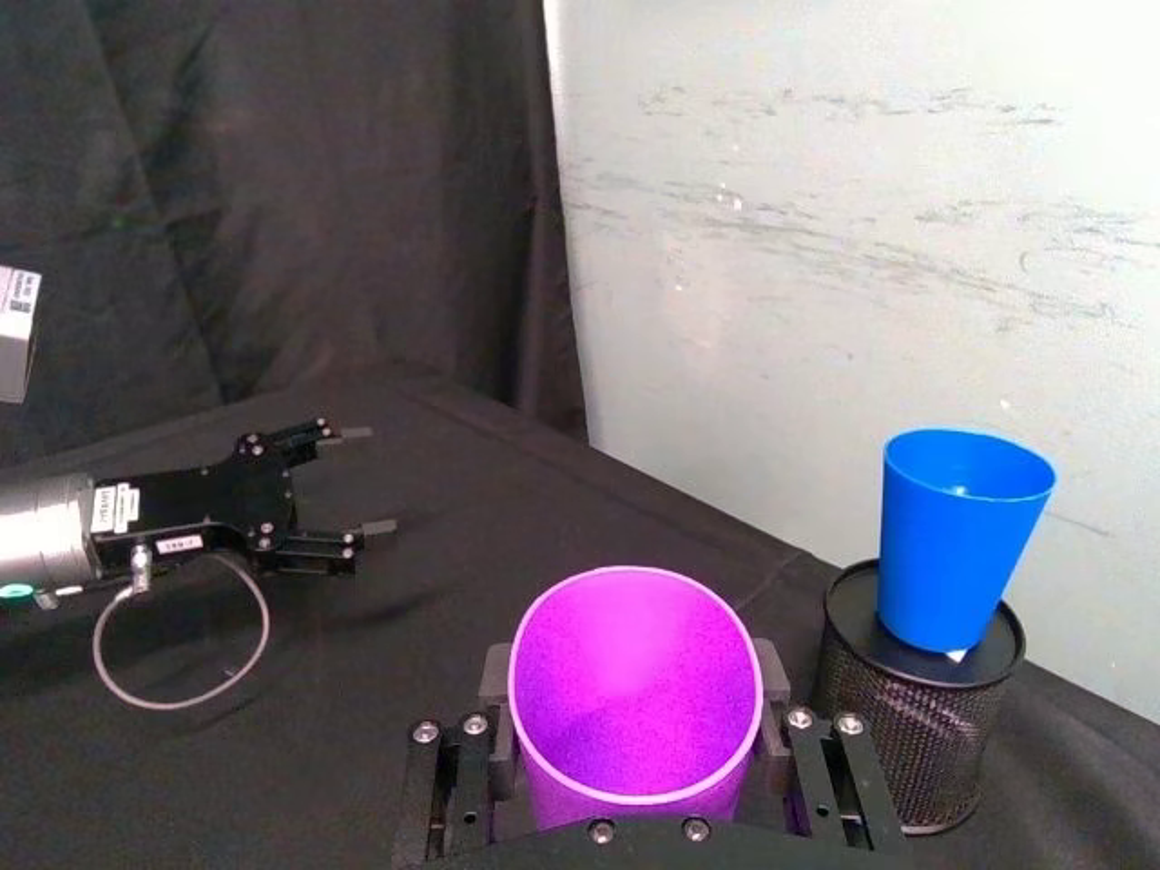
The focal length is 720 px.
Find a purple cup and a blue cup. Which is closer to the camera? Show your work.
Purple cup: pixel (635, 675), depth ≈ 17.2 cm
Blue cup: pixel (965, 542), depth ≈ 27.1 cm
Comparison: 17.2 < 27.1
Closer: purple cup
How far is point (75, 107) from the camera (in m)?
0.641
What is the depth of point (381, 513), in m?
0.590
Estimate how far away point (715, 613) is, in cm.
15.8
